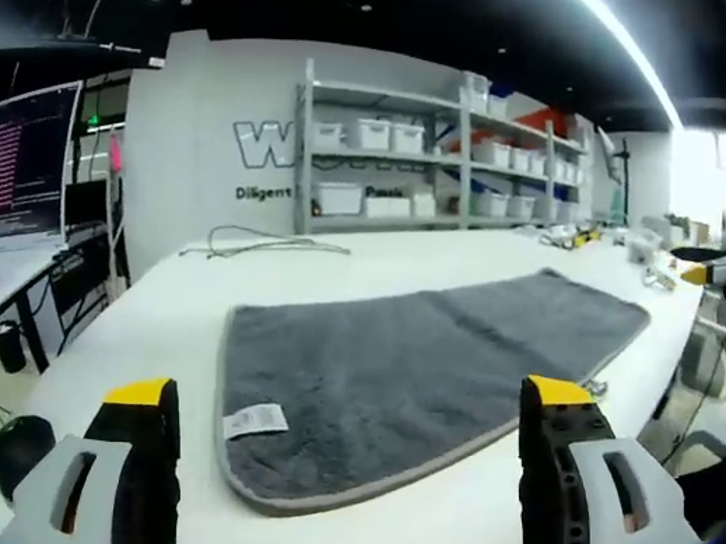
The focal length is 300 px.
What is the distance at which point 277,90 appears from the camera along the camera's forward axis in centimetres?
240.6

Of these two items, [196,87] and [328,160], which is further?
[328,160]

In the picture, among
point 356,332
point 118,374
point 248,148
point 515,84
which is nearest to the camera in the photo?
point 118,374

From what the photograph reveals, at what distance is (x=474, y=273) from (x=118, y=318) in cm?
74.1

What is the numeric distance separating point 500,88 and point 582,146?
172.7 centimetres

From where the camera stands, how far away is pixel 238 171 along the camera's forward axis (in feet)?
8.147

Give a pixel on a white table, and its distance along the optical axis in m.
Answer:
(174, 325), 0.368 m

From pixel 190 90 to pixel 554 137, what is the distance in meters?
4.267

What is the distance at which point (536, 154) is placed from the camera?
9.977ft

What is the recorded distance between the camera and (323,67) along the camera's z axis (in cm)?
248.8

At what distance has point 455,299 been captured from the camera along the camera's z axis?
0.496 metres

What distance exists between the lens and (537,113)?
3.616 meters

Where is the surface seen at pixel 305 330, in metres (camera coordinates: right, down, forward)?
(-0.075, 0.078, 0.381)

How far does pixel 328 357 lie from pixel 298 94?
2.861 meters

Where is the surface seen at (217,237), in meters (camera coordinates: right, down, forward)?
(-1.371, -0.318, 2.551)

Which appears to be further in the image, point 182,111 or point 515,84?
point 515,84

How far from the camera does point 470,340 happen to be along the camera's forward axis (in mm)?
361

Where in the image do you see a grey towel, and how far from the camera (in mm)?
[427,374], 293 mm

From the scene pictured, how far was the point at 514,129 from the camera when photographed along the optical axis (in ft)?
9.451
